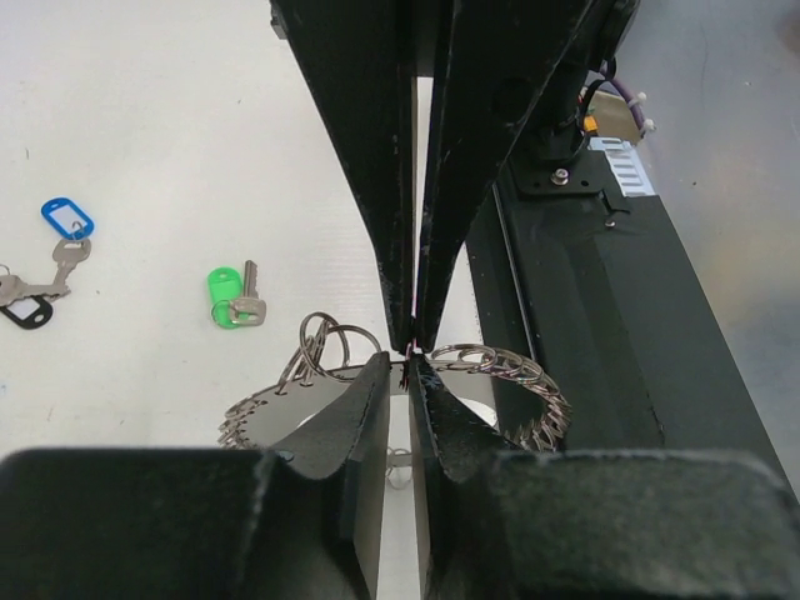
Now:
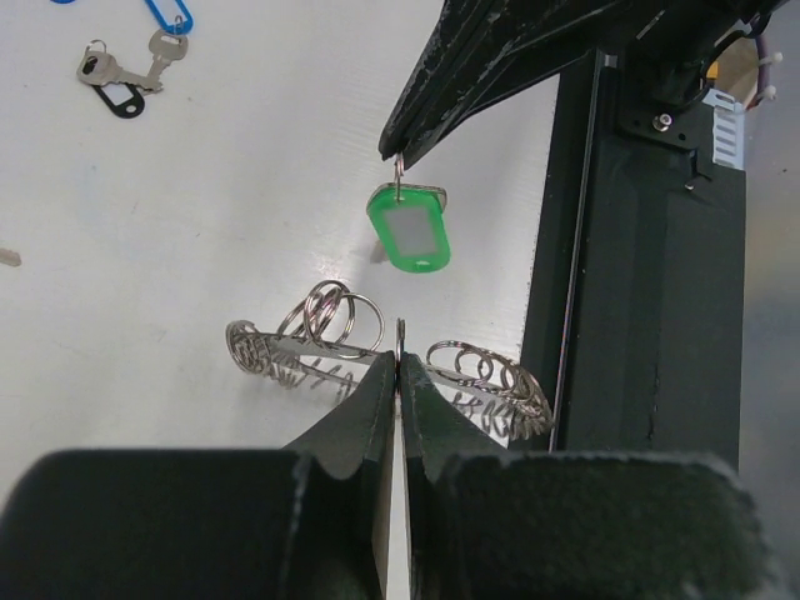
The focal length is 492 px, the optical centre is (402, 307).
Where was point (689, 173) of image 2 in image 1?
[605, 212]
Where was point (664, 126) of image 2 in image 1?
[563, 180]
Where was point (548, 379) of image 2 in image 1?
hidden
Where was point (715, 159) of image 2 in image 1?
[625, 193]
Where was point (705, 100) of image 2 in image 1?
[592, 147]
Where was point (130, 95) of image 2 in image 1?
[37, 306]
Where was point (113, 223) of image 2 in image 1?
[27, 437]
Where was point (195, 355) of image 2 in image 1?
hidden
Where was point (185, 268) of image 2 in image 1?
hidden
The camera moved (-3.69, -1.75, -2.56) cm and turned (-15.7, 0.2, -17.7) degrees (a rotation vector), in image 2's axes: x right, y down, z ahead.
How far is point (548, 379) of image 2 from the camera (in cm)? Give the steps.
Match in image 1: hidden, so can't triangulate
Depth by eye ≈ 33.6 cm
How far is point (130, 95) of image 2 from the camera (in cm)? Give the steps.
Match in image 1: (37, 306)
Lens distortion: small
With the camera's turn undone = (37, 306) rotated by (15.7, -0.2, 17.7) degrees = (48, 47)
Shift in x = 48 − 130 = -82 px
Pixels from centre = 48 − 402 = -354 px
Depth = (focal length × move right − pixels from centre × move ahead) / shift = (492 × (-3.69) − (-354) × (-2.56)) / (-82) = (-1815.48 − 906.24) / (-82) = -2721.72 / (-82) = 33.2 cm
